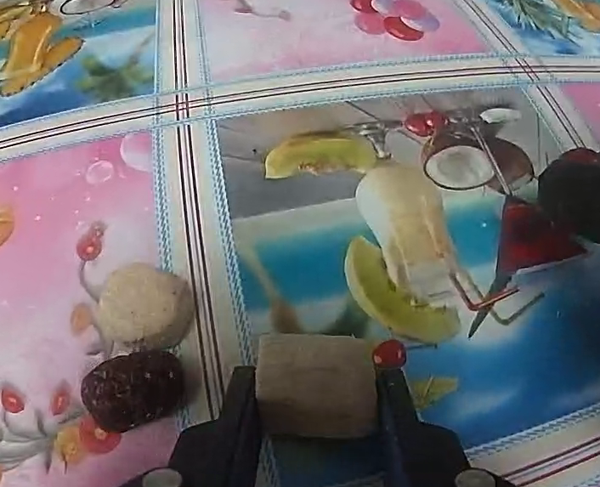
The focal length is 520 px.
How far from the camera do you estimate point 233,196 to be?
16.3 cm

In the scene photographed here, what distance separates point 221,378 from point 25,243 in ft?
0.263

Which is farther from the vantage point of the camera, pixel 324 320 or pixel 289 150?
pixel 289 150

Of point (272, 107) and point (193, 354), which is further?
point (272, 107)

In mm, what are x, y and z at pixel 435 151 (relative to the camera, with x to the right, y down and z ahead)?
(47, -32, 175)

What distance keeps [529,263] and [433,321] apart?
0.038 meters

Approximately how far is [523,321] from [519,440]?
0.035 m

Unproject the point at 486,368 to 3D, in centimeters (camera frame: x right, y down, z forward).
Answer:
(5.0, 3.3, 13.1)

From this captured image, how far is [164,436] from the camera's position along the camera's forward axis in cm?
12.2

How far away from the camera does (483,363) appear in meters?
0.132

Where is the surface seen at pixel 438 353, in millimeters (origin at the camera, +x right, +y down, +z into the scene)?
(37, 29, 135)

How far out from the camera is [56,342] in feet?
0.443

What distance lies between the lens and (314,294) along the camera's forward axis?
0.474 feet

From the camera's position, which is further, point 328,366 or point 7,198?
point 7,198

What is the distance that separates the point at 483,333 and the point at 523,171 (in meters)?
0.067

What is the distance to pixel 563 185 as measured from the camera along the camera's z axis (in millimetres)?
117

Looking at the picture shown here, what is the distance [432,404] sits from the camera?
0.127m

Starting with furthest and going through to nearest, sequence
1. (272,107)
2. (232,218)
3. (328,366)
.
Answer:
(272,107)
(232,218)
(328,366)

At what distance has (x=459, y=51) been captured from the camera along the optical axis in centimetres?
21.1

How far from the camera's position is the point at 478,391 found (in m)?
0.128

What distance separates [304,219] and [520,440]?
8.9 cm

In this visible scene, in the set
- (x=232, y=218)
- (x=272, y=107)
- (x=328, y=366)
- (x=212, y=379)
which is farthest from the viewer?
(x=272, y=107)

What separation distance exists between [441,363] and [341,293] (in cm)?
3.4
